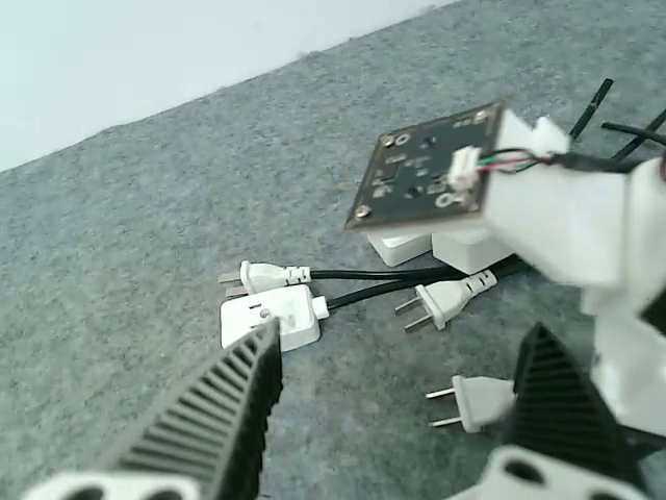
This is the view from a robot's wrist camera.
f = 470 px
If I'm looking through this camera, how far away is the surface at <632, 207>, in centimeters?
12.0 cm from the camera.

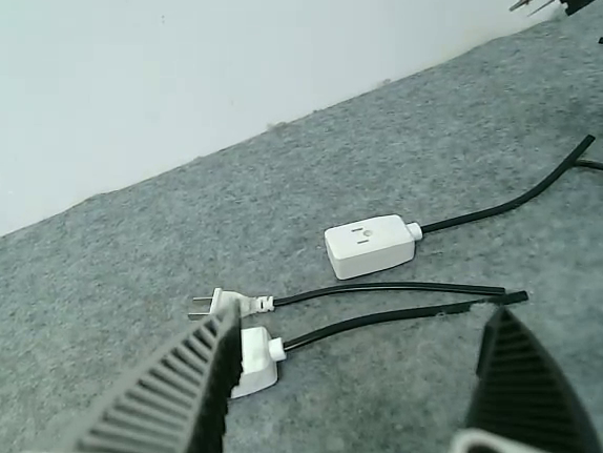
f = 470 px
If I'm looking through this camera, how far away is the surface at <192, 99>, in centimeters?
43.7 cm from the camera.

